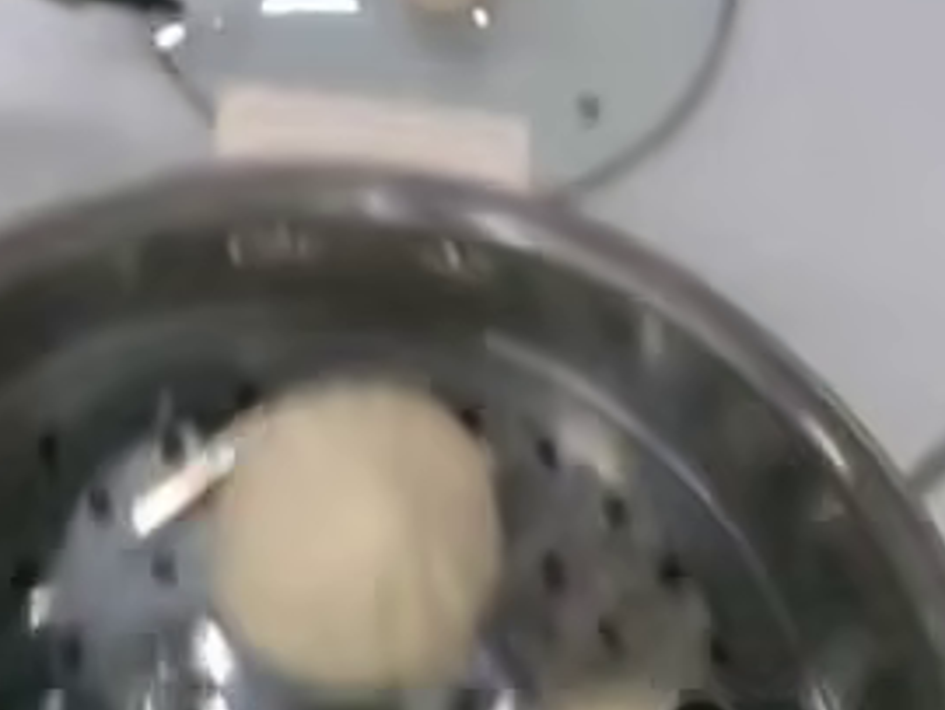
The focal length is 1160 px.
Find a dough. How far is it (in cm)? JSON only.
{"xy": [355, 515], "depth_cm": 27.2}
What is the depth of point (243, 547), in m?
0.283
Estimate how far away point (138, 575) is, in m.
0.299
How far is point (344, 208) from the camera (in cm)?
26.0
